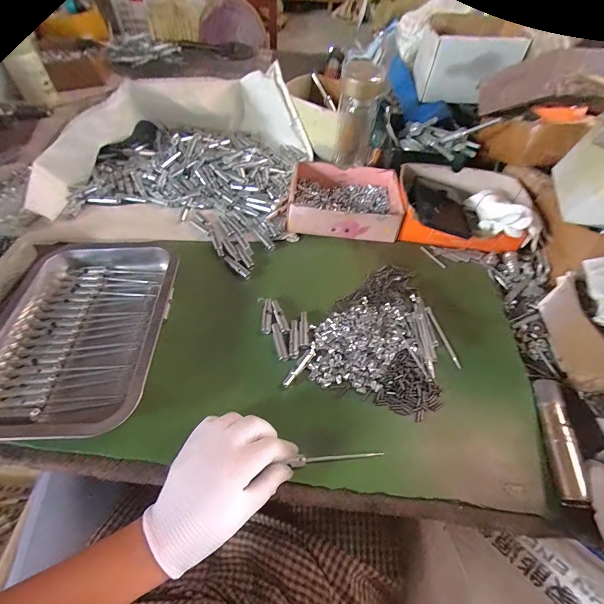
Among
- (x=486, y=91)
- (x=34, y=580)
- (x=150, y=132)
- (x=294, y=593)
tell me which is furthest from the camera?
(x=150, y=132)

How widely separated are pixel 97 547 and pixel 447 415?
1.140 feet

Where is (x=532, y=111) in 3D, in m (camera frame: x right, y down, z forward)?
(0.361, -0.300, 0.503)

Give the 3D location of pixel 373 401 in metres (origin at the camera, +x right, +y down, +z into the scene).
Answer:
(0.080, 0.112, 0.359)

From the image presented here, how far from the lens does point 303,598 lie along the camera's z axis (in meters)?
0.352

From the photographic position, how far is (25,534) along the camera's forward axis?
18.41 inches

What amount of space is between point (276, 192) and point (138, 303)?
28.9cm

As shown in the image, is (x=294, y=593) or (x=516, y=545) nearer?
(x=294, y=593)

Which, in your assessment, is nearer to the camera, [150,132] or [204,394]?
[204,394]

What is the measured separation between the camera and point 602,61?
42.5cm

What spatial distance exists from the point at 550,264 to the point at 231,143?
59.5 cm

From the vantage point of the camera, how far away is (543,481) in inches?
12.35

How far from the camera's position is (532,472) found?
31.9 cm

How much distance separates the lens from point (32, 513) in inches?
18.50

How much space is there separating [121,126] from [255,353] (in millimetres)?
462

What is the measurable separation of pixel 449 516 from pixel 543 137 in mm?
523

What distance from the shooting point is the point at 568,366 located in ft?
1.263

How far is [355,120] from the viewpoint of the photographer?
20.67 inches

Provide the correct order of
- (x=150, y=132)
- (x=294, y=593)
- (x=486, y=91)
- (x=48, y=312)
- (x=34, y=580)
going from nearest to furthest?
(x=34, y=580) < (x=294, y=593) < (x=48, y=312) < (x=486, y=91) < (x=150, y=132)

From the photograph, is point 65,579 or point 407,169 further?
point 407,169

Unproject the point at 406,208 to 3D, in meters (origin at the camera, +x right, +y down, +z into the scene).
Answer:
(0.156, -0.141, 0.480)

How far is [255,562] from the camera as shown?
0.388 meters

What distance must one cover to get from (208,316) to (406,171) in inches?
16.01
